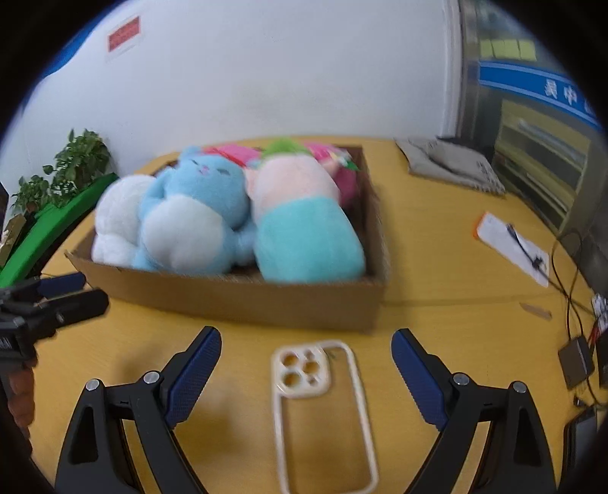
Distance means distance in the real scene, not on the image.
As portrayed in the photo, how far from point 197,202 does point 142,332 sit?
0.176m

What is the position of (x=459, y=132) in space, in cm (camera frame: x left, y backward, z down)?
(-63.3, -70.1, -53.7)

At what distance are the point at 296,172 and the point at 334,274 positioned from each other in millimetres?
105

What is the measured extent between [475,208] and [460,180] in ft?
0.391

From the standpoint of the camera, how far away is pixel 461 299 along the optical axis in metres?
0.249

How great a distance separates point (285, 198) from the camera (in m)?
0.206

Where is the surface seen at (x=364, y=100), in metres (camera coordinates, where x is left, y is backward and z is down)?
(-0.223, -0.706, -0.610)

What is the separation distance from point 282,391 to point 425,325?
16.7 cm

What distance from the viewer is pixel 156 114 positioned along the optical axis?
73.2 cm

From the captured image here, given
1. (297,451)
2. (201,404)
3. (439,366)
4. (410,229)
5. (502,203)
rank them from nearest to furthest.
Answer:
(439,366)
(297,451)
(201,404)
(410,229)
(502,203)

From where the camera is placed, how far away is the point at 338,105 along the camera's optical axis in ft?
2.401

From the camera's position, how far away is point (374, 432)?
0.157m

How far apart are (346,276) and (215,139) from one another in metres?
0.943

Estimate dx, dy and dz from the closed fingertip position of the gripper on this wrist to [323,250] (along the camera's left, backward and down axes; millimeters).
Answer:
(-13, -53, -46)

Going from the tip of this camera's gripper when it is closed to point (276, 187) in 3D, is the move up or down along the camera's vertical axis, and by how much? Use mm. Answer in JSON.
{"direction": "up", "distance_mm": 108}

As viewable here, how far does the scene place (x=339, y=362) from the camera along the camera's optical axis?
0.209m

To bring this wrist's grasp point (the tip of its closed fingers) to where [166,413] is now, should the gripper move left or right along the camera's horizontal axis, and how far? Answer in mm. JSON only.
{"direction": "left", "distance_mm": 46}

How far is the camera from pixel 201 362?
0.087 meters

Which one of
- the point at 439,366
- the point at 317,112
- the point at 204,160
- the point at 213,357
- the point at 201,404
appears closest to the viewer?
the point at 439,366

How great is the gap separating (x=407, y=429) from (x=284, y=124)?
959mm

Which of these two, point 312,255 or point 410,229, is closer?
point 312,255

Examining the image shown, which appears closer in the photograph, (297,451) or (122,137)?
(297,451)

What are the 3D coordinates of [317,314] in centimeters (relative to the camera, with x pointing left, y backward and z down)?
(-1.0, -20.1, 4.4)

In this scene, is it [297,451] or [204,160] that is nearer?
[297,451]

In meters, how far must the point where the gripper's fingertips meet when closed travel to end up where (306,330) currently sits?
0.114

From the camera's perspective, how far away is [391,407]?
17.3 centimetres

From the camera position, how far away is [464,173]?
0.485 m
